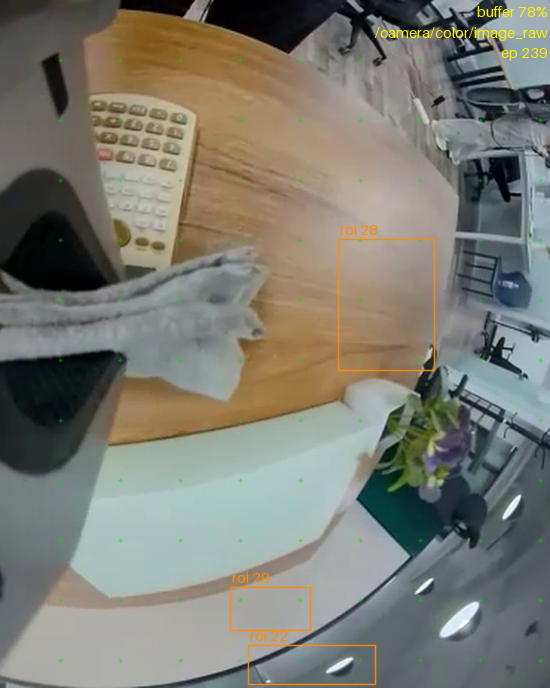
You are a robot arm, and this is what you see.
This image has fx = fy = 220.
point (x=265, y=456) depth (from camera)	18.2 centimetres
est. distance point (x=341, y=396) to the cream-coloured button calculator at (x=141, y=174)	29.4 centimetres
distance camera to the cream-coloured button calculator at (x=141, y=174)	9.7 centimetres
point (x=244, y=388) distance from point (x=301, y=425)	7.3 centimetres
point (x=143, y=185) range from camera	10.0 centimetres
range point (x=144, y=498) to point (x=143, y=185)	20.8 centimetres
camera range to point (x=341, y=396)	28.0 centimetres
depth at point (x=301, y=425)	22.5 centimetres
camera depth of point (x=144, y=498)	12.6 centimetres
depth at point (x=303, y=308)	20.4 centimetres
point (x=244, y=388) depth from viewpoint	20.1 centimetres
